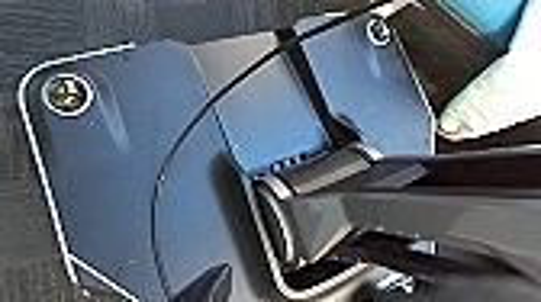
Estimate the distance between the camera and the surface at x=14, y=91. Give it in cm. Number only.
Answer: 57.3
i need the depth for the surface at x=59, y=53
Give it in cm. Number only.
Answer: 60.5
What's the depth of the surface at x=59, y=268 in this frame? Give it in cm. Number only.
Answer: 57.7
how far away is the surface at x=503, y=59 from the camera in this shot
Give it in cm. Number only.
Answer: 61.6
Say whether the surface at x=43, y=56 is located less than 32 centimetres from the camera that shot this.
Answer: no
